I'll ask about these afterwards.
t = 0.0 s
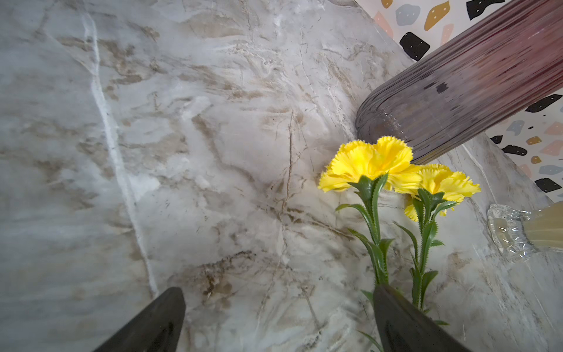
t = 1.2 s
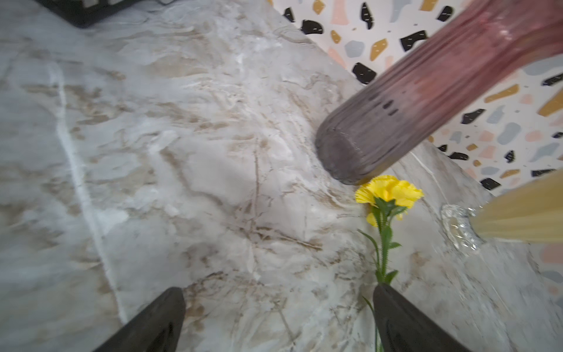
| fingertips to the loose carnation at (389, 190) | 19.3 cm |
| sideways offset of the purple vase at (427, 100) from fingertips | 13.9 cm to the right |
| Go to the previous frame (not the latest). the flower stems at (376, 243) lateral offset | 9.1 cm to the right |
